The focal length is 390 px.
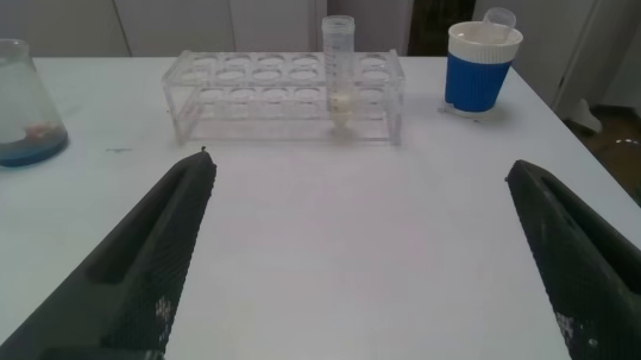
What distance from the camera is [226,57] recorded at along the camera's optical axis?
0.43 m

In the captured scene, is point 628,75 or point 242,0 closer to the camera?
point 242,0

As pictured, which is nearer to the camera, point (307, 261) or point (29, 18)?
point (307, 261)

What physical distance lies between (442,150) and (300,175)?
0.501ft

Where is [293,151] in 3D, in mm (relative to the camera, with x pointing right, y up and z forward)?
(-28, 29, 403)

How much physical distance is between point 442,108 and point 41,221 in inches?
16.89

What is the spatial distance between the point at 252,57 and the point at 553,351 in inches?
15.06

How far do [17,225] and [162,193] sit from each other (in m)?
0.31

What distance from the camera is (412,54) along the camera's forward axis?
247.6 centimetres

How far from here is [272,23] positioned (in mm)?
1179

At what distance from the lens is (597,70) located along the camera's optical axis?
5.239 ft

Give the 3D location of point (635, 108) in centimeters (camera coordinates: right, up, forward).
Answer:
(148.5, 33.6, 177.2)

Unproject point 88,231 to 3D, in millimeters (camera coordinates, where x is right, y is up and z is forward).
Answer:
(-191, -42, 320)

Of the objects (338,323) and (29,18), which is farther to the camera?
(29,18)

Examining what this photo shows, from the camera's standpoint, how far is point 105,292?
0.243 feet

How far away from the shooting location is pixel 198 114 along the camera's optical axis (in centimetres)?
42.8

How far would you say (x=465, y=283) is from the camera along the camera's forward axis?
271mm

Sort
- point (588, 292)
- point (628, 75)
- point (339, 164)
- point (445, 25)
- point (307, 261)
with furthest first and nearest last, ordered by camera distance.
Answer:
point (445, 25)
point (628, 75)
point (339, 164)
point (307, 261)
point (588, 292)

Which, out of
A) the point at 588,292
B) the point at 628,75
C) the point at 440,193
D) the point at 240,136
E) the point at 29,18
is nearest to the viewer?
the point at 588,292

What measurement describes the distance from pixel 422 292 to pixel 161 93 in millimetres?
423

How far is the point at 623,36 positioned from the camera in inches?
61.02

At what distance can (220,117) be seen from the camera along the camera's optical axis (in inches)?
16.79

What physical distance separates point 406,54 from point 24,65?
1096 millimetres
